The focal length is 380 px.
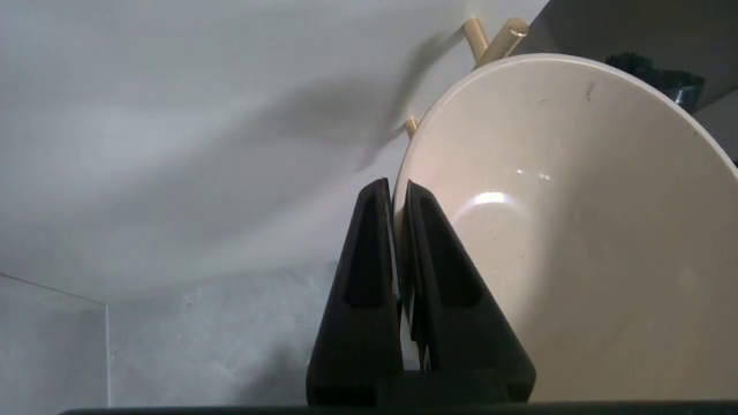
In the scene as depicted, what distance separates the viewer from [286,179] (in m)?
0.315

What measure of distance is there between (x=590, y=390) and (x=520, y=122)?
0.110 metres

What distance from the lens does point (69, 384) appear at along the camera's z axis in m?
0.520

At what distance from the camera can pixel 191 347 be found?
0.686 meters

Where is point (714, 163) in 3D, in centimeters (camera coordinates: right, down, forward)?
(13.3, -1.8, 14.2)

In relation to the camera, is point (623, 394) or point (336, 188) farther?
point (336, 188)

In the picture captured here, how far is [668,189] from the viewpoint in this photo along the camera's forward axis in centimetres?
15.5

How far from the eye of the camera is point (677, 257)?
15.4 centimetres

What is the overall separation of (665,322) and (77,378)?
0.699 meters

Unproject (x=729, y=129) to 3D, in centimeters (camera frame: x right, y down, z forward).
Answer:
(42.2, -9.3, 43.3)

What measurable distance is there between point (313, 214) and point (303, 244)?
0.131m

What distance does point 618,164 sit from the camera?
0.537 ft

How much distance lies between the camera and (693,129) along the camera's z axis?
0.144m

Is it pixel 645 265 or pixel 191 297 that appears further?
pixel 191 297

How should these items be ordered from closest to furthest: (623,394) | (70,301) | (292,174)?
1. (623,394)
2. (292,174)
3. (70,301)

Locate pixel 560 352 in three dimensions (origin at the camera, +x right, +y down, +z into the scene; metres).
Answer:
(0.082, 0.060, 0.158)

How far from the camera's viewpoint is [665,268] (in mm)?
156

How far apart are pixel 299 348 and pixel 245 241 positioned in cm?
37.0

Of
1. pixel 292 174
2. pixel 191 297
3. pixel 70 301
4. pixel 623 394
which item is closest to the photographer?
pixel 623 394

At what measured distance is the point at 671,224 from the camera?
15.6 cm

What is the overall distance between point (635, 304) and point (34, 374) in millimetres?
603
